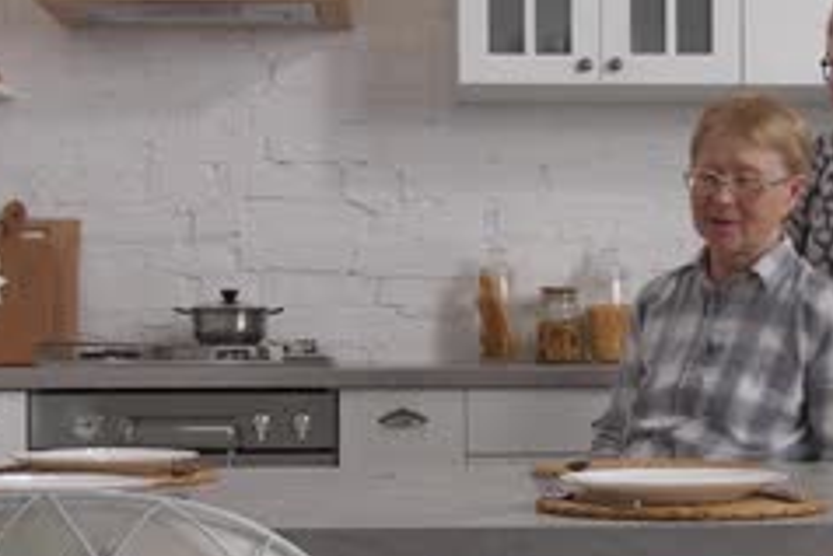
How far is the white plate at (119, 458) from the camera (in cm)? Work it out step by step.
Edges: (16, 458), (201, 458)
True span ≈ 22.5 cm
Span in pixels = 201 − 16 = 185 px
Focal length ≈ 2250 px
Depth = focal length × true span ÷ span in pixels = 2250 × 22.5 ÷ 185 = 273.6 cm
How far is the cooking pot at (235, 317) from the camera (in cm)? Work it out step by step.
Edges: (175, 311), (283, 311)
True span ≈ 22.5 cm
Span in pixels = 283 − 175 = 108 px
Depth = focal length × true span ÷ span in pixels = 2250 × 22.5 ÷ 108 = 468.8 cm
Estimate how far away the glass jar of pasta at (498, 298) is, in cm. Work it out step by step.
Edges: (490, 248), (498, 361)
True span ≈ 24.8 cm
Span in pixels = √((498 − 490)² + (361 − 248)²) = 113 px
Depth = focal length × true span ÷ span in pixels = 2250 × 24.8 ÷ 113 = 493.8 cm
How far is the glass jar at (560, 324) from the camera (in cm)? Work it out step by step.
Edges: (560, 285), (560, 364)
True span ≈ 16.9 cm
Span in pixels = 364 − 285 = 79 px
Depth = focal length × true span ÷ span in pixels = 2250 × 16.9 ÷ 79 = 481.3 cm
